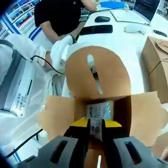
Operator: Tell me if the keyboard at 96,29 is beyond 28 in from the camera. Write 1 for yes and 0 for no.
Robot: 0
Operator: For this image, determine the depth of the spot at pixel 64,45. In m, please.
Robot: Around 0.103 m.
